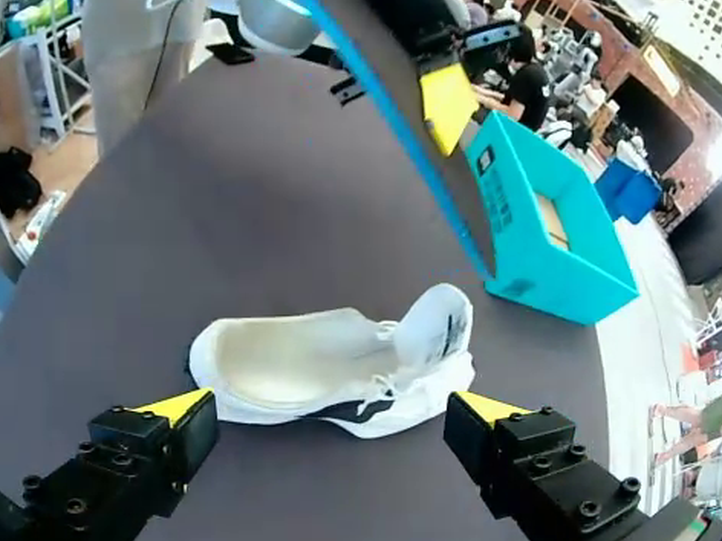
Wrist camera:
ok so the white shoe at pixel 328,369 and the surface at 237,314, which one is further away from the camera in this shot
The surface at 237,314.

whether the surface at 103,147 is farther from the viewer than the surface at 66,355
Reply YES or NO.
YES.

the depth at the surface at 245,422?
10.6 inches.

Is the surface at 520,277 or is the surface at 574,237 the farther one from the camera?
The surface at 574,237.

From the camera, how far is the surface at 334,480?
10.7 inches.

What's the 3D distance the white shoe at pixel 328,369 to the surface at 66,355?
11.4 inches.

